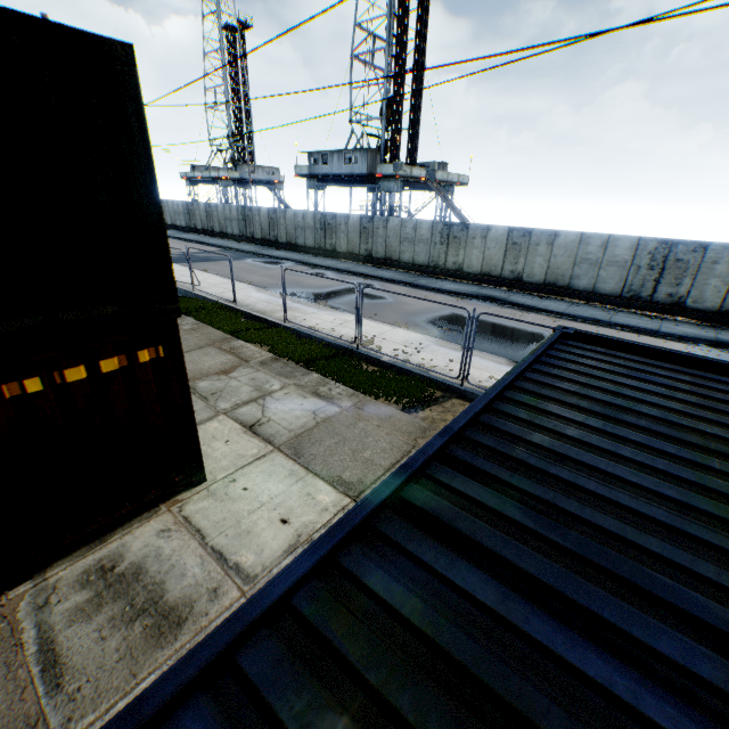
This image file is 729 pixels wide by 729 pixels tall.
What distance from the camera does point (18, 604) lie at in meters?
4.41

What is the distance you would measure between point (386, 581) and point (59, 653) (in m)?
4.54

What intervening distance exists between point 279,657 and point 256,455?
5.88m

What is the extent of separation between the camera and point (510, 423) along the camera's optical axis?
10.3 feet

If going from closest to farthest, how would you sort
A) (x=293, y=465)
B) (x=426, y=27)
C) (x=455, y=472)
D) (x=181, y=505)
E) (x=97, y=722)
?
(x=455, y=472), (x=97, y=722), (x=181, y=505), (x=293, y=465), (x=426, y=27)

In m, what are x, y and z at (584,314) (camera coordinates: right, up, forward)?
(10.31, 2.32, 17.05)

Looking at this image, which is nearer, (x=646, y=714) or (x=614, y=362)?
(x=646, y=714)

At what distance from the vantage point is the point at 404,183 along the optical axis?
3350cm

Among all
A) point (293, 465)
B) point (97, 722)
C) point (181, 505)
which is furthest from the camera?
point (293, 465)

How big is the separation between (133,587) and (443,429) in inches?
182

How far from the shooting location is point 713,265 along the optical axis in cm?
1575

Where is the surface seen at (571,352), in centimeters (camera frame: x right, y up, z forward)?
(268, 16, 473)

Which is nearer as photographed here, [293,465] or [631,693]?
[631,693]

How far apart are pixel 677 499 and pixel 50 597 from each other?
6587mm

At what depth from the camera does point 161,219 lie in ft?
15.0

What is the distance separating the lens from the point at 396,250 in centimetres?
2564

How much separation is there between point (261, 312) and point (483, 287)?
43.4 feet

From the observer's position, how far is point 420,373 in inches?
421

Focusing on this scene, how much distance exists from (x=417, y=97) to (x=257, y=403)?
34.8 metres

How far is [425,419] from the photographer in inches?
345

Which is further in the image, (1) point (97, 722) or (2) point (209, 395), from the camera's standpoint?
(2) point (209, 395)

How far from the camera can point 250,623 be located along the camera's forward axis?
1.52 meters

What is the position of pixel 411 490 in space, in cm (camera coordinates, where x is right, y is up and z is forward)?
(31, -82, 238)
